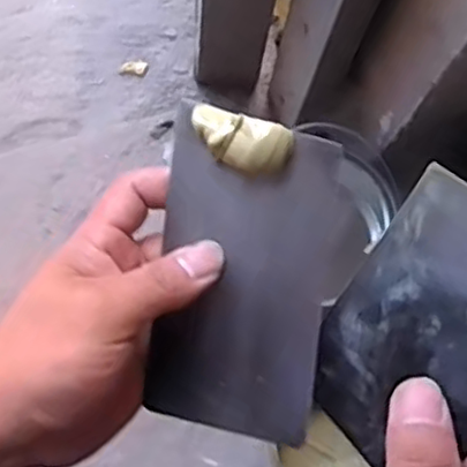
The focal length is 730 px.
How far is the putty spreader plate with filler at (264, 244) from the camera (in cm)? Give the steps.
Edge pixels: (301, 136), (238, 435)
Actual span: about 13.0 cm
Span in the image = sqrt((301 - 238)^2 + (435 - 136)^2) = 306 px
Distance = focal length * actual span / span in the image = 730 * 13.0 / 306 = 31.0 cm
